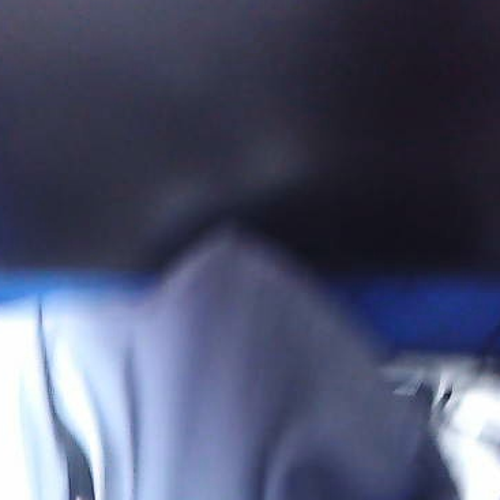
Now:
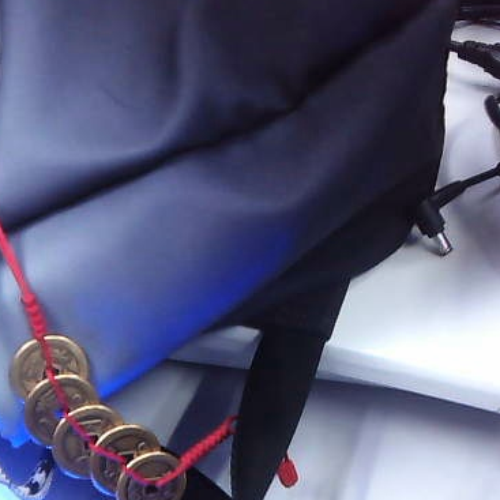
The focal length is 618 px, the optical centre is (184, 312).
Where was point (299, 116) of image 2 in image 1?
out of view
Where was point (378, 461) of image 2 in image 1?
out of view
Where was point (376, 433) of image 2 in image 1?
out of view
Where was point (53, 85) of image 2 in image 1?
out of view
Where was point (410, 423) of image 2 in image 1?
out of view
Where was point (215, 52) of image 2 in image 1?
out of view
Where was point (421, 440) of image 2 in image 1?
out of view
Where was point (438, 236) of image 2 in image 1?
out of view
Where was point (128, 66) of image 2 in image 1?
out of view
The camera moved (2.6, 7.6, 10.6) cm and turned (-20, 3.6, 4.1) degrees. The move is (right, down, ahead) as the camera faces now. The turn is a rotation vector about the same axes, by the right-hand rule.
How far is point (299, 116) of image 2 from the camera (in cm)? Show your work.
Same point in image 1: out of view, so can't triangulate
Estimated depth ≈ 20.8 cm
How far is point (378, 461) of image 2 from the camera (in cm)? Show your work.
Same point in image 1: out of view, so can't triangulate
Estimated depth ≈ 27.7 cm
